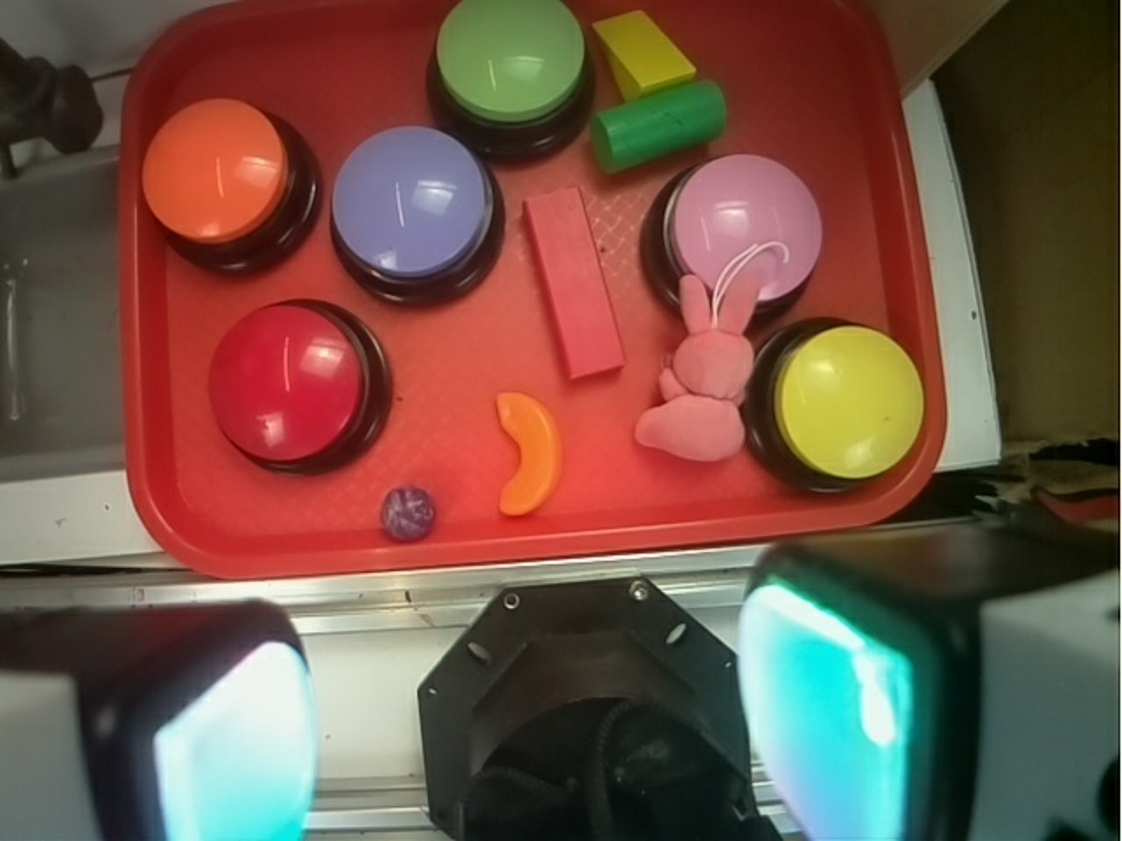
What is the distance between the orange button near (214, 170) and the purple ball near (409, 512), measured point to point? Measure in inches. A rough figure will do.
7 in.
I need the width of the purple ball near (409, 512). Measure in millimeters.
25 mm.
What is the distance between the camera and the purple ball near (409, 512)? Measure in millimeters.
272 mm.
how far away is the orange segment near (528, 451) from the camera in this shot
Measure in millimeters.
286 mm.
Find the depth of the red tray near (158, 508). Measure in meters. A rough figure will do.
0.28 m.
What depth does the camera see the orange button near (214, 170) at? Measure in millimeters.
264 mm.
